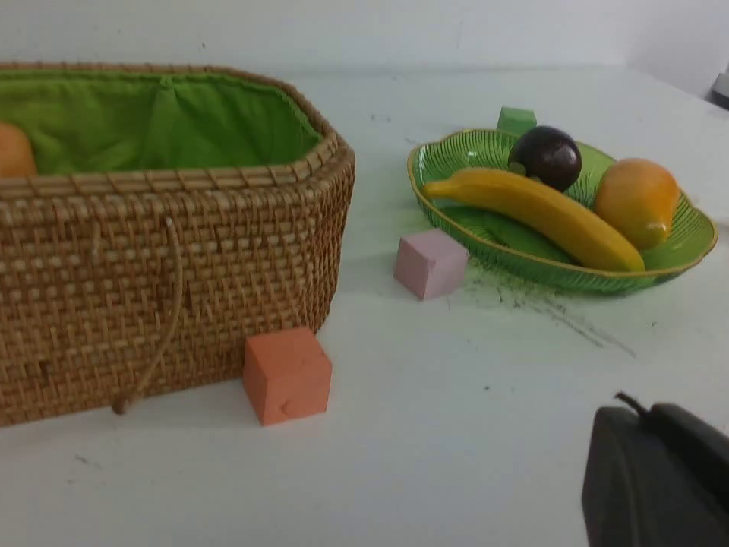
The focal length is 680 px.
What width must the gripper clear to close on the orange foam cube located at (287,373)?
roughly 4.8 centimetres
